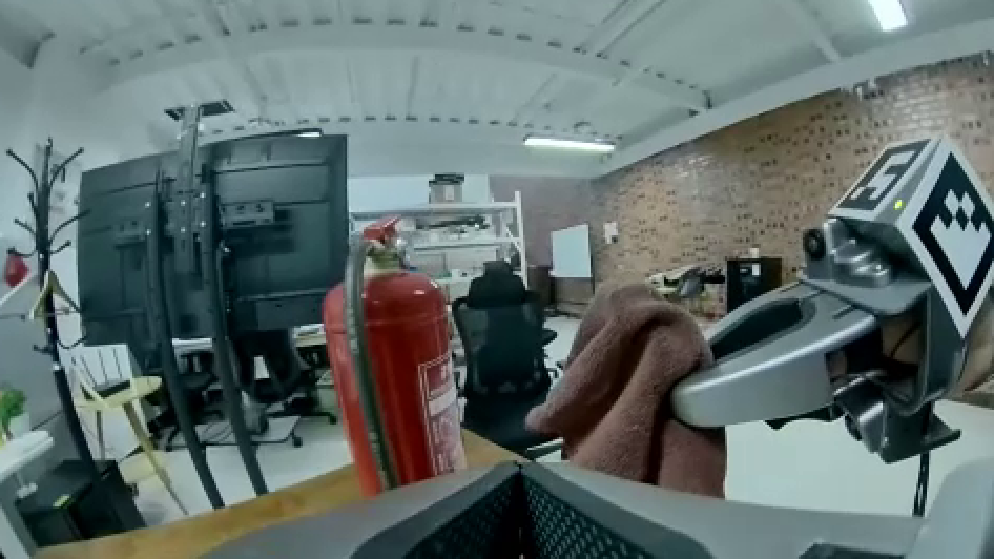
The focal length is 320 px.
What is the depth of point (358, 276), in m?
0.235
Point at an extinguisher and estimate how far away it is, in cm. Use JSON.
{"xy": [406, 377], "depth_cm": 27.4}
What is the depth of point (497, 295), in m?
1.748
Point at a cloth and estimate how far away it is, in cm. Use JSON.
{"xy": [631, 377], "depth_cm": 15.4}
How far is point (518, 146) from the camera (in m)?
4.053
